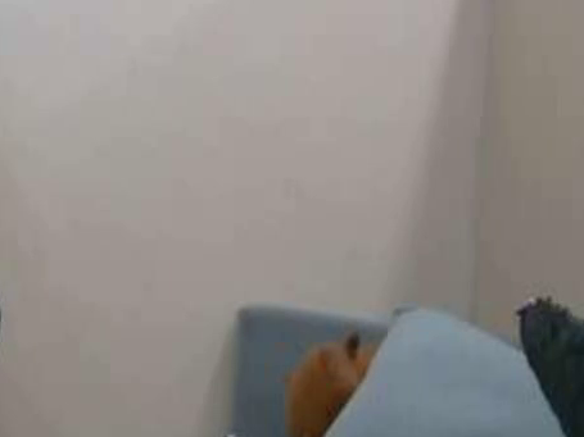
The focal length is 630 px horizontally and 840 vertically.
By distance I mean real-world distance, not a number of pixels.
The distance of point <446, 338> from point <582, 141> is about 3 ft.
The estimated depth of point <360, 87> from the camera is 7 ft.
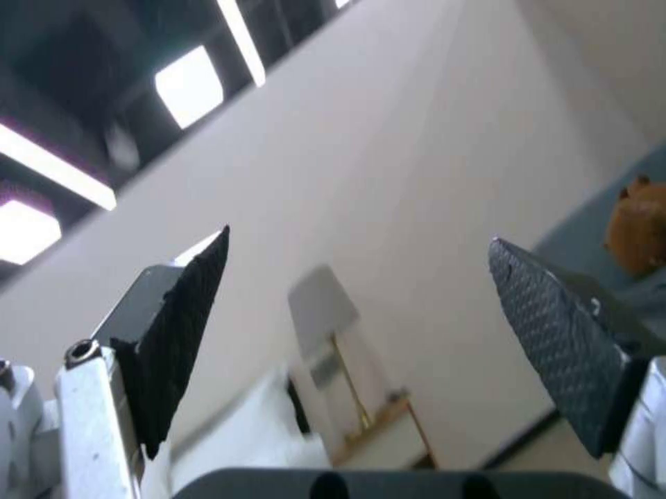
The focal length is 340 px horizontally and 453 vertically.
The distance of point <607, 110> from point <444, 375> is about 5 ft.
The estimated depth of point <444, 375> from the camera is 6 ft.
